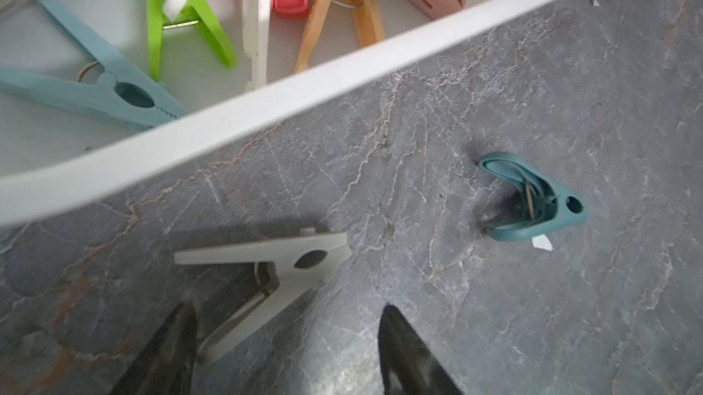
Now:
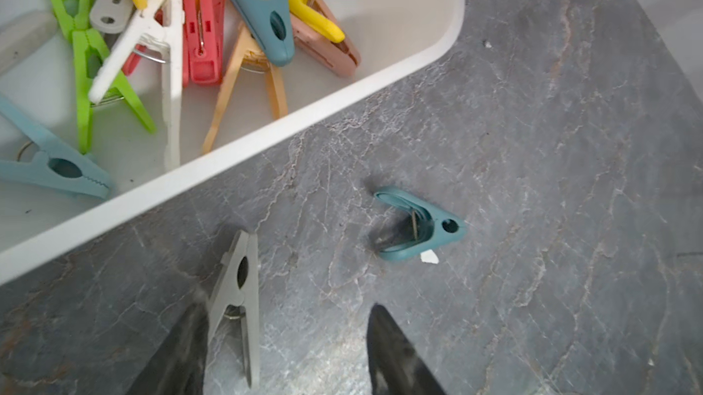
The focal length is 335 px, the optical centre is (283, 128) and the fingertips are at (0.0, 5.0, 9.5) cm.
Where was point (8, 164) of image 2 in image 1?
[67, 84]
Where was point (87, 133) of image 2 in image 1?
[158, 58]
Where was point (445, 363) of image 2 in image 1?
[565, 371]
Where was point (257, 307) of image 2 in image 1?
[348, 287]
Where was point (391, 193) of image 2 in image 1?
[503, 159]
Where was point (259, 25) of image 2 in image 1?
out of view
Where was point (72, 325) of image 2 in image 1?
[138, 289]
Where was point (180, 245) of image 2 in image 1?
[260, 204]
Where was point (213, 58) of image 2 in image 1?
out of view
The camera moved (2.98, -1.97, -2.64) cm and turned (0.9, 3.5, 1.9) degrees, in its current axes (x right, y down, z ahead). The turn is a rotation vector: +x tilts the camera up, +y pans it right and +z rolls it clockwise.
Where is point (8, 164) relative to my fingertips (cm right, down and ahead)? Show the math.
Same point in image 1: (67, 84)
Lens distortion: small
Without the rotation = (67, 84) rotated by (-0.9, -3.5, -1.9) degrees = (36, 95)
Disparity in y = 95 - 164 = -69 px
Pixels from centre = 95 - 128 = -33 px
Depth = (focal length × move down - pixels from centre × move ahead) / disparity = (335 × (-1.97) - (-33) × (-2.64)) / (-69) = (-659.95 - 87.12) / (-69) = -747.07 / (-69) = 10.8 cm
Right of the camera = (x - centre x) × depth / focal length = (8 - 283) × 10.8 / 335 = -8.9 cm
Down from the camera = (y - centre y) × depth / focal length = (164 - 128) × 10.8 / 335 = 1.2 cm
Offset = (right, down, depth) - fingertips = (-8.9, 1.2, 10.8) - (0.0, 5.0, 9.5) = (-8.9, -3.8, 1.3) cm
Between the fingers? no
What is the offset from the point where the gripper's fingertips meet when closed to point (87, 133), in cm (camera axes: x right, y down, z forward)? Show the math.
Same point in image 1: (158, 58)
Lens distortion: small
Without the rotation = (158, 58) rotated by (-0.9, -3.5, -1.9) degrees = (132, 66)
Disparity in y = 66 - 133 = -67 px
Pixels from centre = 66 - 128 = -62 px
Depth = (focal length × move down - pixels from centre × move ahead) / disparity = (335 × (-1.97) - (-62) × (-2.64)) / (-67) = (-659.95 - 163.68) / (-67) = -823.63 / (-67) = 12.3 cm
Right of the camera = (x - centre x) × depth / focal length = (87 - 283) × 12.3 / 335 = -7.2 cm
Down from the camera = (y - centre y) × depth / focal length = (133 - 128) × 12.3 / 335 = 0.2 cm
Offset = (right, down, depth) - fingertips = (-7.2, 0.2, 12.3) - (0.0, 5.0, 9.5) = (-7.2, -4.8, 2.8) cm
Between the fingers? no
